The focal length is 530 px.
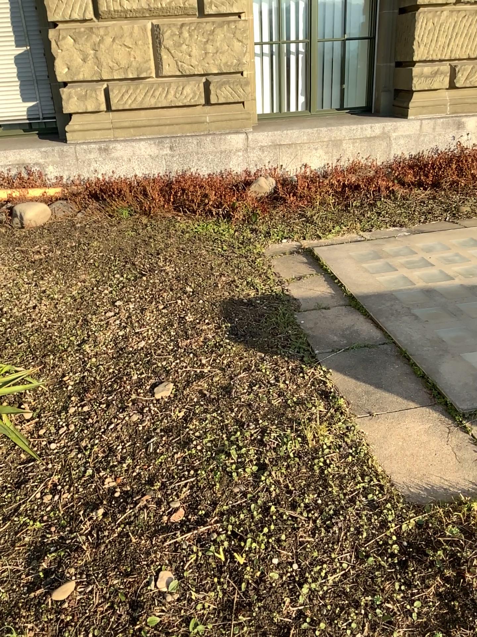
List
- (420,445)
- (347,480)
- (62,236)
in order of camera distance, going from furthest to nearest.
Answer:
(62,236) → (420,445) → (347,480)

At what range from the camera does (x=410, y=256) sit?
3.72 m

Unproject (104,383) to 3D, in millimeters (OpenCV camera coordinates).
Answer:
(-606, 326, 2408)

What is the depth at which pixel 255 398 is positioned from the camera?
227 cm

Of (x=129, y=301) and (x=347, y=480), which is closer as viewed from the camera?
(x=347, y=480)

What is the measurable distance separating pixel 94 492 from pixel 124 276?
2.02 m

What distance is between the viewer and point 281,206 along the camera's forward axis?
484 centimetres

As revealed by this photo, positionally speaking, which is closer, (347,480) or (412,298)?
(347,480)

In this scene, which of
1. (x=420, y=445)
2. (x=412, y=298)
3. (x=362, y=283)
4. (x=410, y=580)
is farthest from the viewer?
(x=362, y=283)

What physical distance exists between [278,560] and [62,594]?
0.61m

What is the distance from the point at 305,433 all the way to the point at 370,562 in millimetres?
588

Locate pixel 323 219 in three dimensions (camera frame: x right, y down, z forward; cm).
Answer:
(76, -82, 468)

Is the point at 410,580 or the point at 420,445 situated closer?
the point at 410,580

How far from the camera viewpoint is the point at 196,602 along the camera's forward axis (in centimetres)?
141

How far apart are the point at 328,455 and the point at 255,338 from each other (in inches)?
37.4

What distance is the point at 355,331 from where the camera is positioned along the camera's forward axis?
9.18 feet

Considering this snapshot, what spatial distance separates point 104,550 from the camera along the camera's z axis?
156 centimetres

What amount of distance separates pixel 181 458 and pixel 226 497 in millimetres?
261

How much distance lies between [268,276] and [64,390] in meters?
1.68

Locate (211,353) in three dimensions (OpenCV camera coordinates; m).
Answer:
(-0.13, 0.21, 2.63)

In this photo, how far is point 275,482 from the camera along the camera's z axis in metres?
1.80

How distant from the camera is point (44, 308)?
10.4 feet

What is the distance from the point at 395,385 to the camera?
2320 mm
